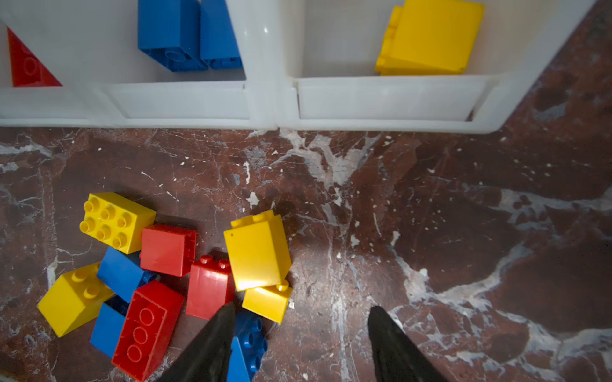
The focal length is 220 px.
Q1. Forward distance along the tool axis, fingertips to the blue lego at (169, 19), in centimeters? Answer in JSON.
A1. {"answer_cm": 10.9}

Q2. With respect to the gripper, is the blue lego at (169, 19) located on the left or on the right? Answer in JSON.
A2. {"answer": "left"}

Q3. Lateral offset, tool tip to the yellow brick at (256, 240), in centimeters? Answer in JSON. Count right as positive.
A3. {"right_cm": -2.6}

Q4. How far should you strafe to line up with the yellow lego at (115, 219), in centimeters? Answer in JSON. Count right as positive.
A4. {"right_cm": -14.3}

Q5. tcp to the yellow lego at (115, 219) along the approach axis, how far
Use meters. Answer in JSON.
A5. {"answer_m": 0.084}

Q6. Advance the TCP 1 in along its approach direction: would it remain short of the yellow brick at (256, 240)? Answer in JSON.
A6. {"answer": true}

